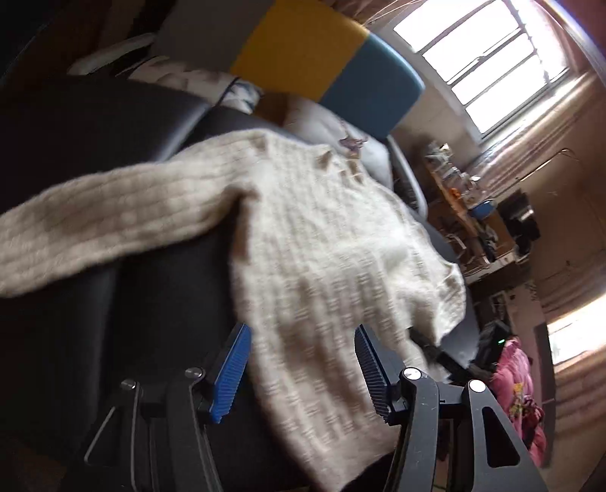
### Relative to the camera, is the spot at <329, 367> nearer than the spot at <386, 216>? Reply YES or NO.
YES.

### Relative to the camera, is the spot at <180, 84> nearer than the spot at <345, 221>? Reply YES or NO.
NO.

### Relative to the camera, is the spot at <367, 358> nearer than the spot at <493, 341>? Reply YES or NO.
YES.

